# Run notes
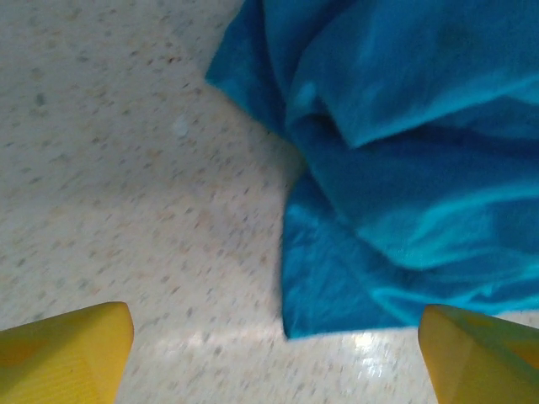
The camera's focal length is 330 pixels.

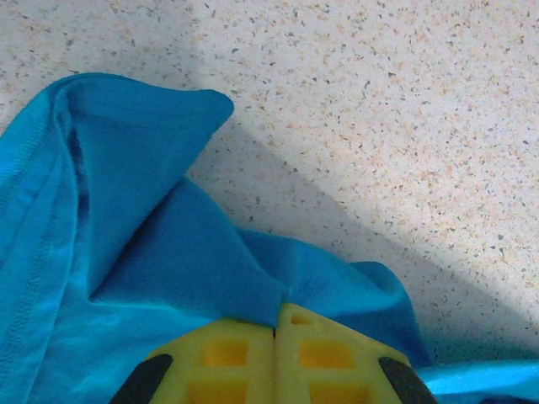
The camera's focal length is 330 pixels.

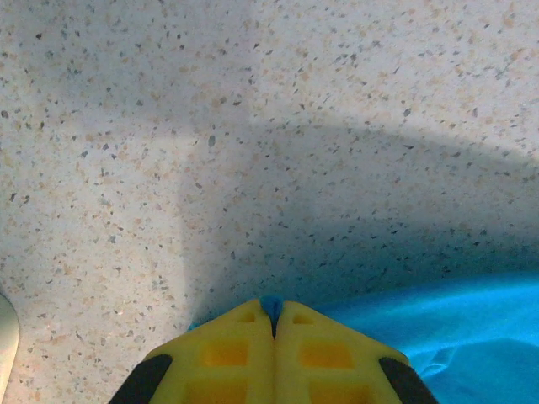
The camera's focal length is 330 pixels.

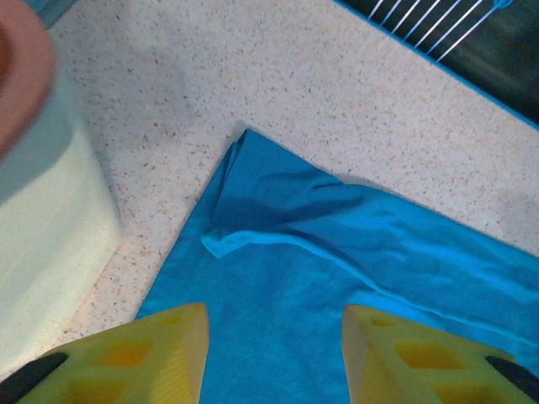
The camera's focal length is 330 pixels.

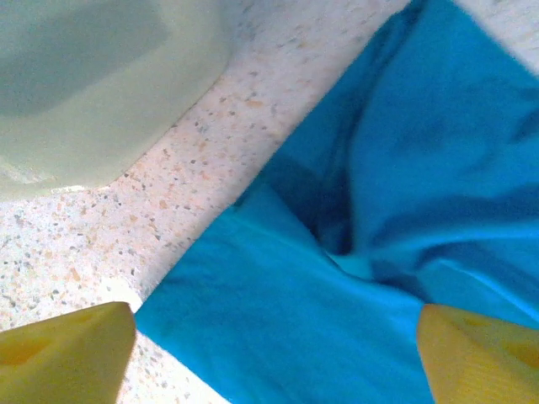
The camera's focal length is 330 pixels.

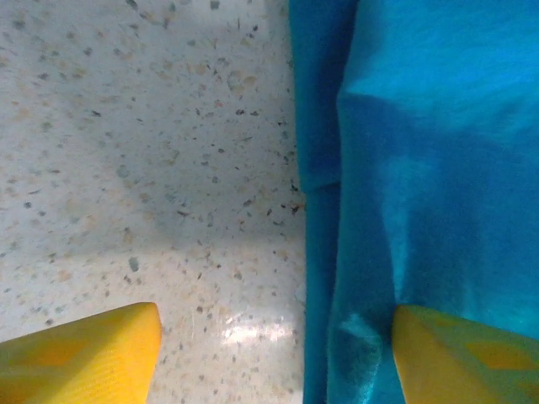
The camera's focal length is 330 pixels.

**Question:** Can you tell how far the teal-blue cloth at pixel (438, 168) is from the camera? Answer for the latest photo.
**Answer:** ~0.102 m

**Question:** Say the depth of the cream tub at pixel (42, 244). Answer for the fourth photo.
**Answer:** ~0.117 m

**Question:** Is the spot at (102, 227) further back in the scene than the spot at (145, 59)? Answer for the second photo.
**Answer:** No

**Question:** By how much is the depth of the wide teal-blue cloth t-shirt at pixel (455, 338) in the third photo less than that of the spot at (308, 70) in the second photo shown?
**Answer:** 0.038 m

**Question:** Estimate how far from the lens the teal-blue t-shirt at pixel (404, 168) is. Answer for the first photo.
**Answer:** ~0.122 m

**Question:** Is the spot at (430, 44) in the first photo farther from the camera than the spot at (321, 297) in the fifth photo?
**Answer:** No

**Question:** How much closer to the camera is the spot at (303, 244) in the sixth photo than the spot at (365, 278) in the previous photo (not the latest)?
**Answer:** 0.049 m

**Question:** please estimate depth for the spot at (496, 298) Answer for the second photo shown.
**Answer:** ~0.221 m

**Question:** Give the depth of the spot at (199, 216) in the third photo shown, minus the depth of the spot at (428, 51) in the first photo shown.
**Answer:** 0.059 m

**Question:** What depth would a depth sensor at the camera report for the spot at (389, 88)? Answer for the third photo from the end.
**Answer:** ~0.386 m

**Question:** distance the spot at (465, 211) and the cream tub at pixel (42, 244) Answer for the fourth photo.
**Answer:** ~0.392 m

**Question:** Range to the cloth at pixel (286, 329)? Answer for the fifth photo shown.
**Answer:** ~0.169 m

